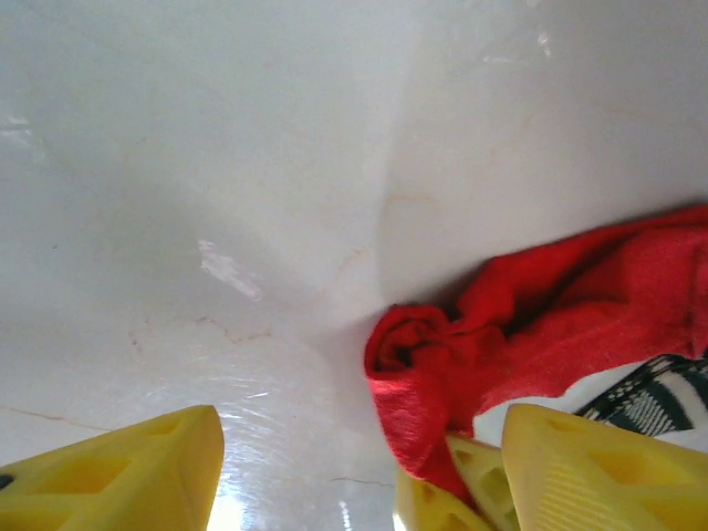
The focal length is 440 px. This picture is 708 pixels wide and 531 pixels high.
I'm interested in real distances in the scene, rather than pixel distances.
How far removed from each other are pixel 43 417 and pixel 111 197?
71 millimetres

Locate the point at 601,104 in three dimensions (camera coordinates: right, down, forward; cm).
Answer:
(6.5, -4.2, 11.3)

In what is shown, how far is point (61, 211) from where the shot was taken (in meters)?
0.084

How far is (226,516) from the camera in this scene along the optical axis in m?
0.182

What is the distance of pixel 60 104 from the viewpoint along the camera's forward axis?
0.074 metres

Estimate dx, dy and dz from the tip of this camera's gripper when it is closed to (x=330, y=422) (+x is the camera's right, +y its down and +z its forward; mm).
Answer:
(-11, 24, 70)

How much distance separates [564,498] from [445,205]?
7.3 centimetres

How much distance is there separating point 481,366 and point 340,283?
0.061 metres

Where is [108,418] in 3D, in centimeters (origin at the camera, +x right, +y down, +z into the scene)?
(-7.0, 4.4, 12.4)

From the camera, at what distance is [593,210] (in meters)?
0.140

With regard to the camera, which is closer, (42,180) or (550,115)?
(42,180)

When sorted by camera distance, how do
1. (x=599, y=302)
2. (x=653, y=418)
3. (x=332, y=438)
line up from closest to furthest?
(x=599, y=302) → (x=332, y=438) → (x=653, y=418)

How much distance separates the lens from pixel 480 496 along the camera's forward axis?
151 millimetres

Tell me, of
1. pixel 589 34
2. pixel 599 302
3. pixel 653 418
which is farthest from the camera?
pixel 653 418

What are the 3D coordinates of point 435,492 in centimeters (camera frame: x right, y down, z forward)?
(2.9, 8.1, 15.3)

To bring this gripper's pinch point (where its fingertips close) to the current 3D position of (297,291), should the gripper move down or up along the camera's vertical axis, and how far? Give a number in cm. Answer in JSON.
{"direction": "up", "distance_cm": 2.8}

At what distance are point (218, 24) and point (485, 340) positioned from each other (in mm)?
117

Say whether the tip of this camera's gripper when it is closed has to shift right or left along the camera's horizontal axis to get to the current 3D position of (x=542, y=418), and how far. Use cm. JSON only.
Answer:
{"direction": "right", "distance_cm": 3.4}

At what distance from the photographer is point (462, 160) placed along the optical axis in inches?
4.32

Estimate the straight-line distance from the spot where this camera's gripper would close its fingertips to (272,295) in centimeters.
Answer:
4.2

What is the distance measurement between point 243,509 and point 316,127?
6.55 inches

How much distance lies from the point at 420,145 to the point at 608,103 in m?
0.055

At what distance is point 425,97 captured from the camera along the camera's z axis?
3.76 inches

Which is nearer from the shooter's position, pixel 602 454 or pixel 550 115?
pixel 602 454

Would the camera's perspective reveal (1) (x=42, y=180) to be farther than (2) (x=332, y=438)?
No

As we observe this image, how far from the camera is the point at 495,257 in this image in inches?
5.39

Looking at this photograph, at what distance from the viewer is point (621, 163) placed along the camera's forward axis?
130 millimetres
